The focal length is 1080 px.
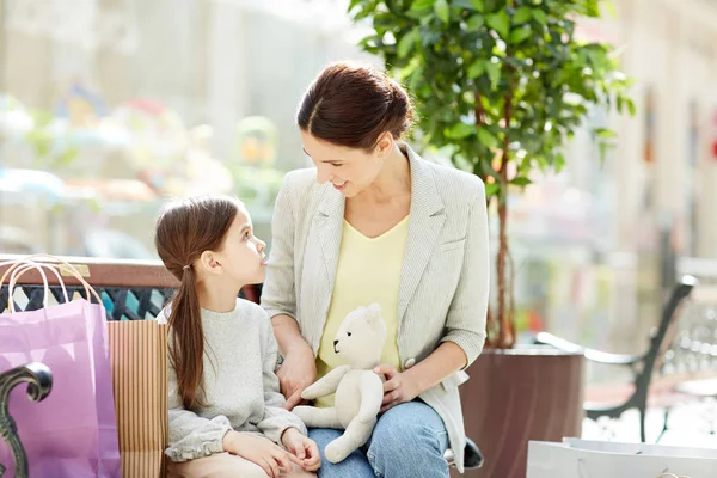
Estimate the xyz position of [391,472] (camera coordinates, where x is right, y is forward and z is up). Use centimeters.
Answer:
(7, 232, -50)

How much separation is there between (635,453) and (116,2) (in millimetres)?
8345

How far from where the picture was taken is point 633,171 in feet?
53.3

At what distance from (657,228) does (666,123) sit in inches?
105

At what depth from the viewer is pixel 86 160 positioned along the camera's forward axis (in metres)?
8.81

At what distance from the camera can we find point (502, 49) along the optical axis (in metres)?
3.59

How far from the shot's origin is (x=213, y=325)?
235 cm

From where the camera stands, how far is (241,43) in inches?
410

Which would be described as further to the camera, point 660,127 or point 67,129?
point 660,127

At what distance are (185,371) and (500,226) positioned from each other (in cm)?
177

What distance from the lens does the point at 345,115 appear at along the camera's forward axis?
2430 mm

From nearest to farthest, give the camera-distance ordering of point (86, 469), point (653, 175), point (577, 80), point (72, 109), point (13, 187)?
point (86, 469), point (577, 80), point (13, 187), point (72, 109), point (653, 175)

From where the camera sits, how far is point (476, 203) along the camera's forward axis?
2641 millimetres

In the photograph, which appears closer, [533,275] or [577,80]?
[577,80]

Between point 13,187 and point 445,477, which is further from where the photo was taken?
point 13,187

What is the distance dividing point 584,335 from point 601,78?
7.54m

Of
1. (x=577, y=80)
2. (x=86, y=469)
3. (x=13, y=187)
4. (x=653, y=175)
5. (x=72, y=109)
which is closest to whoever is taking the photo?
(x=86, y=469)

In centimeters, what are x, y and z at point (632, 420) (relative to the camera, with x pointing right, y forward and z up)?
(188, 743, -124)

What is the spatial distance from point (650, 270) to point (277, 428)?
8.86 m

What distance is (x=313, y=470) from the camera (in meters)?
2.27

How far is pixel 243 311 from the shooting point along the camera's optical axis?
243 centimetres

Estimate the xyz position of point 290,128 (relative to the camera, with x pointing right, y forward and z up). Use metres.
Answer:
(-0.65, 10.41, 1.06)

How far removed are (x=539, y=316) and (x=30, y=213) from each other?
184 inches
